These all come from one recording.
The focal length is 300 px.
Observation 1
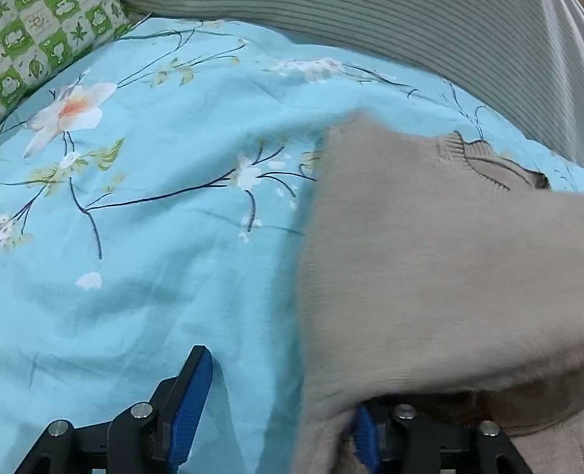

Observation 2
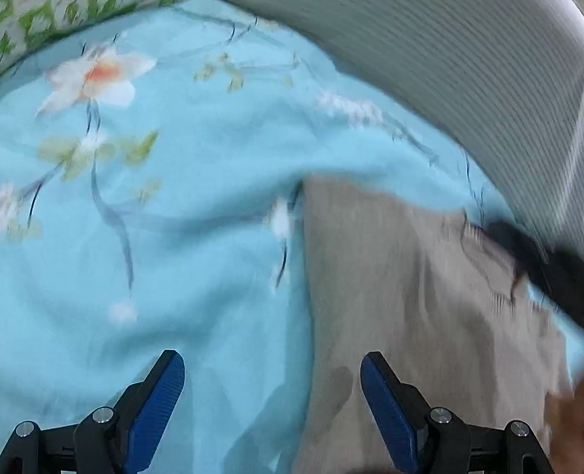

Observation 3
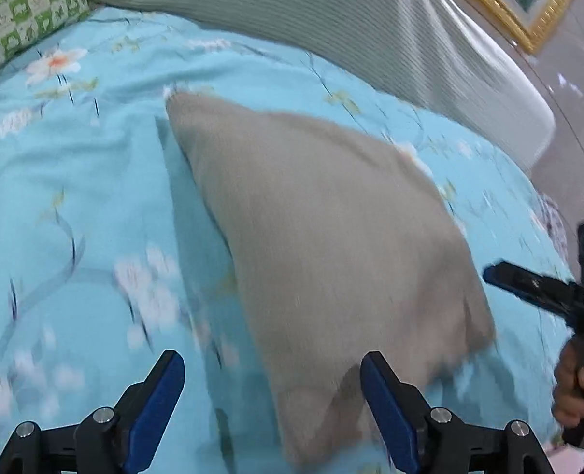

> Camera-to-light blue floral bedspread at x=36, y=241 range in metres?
0.151 meters.
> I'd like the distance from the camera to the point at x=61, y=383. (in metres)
0.112 meters.
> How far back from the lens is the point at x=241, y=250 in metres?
0.184 meters.
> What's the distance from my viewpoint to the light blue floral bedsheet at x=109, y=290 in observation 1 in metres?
0.125 meters.
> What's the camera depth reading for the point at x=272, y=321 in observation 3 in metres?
0.157 meters.
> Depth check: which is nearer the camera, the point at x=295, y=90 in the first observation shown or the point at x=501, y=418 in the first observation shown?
The point at x=501, y=418 in the first observation shown.
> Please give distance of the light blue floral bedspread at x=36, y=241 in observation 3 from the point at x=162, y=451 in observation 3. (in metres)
0.161 meters.
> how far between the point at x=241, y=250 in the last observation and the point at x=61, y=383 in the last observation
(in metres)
0.137 meters.
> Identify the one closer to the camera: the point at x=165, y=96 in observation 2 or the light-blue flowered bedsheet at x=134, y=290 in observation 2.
The light-blue flowered bedsheet at x=134, y=290 in observation 2.
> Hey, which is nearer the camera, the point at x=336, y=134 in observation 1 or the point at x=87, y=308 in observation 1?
The point at x=87, y=308 in observation 1.
